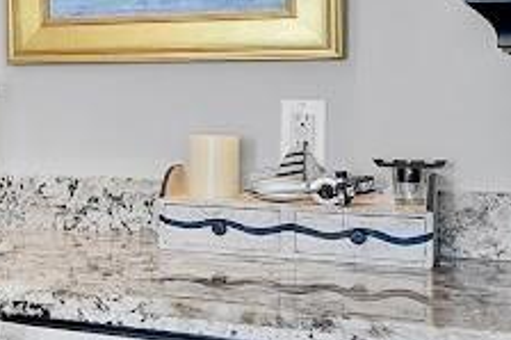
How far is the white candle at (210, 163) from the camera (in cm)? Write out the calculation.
Endpoints: (213, 133), (213, 202)
True span ≈ 13.9 cm
Span in pixels = 202 - 133 = 69 px
Focal length ≈ 970 px
Depth = focal length × true span / span in pixels = 970 × 13.9 / 69 = 195.4 cm
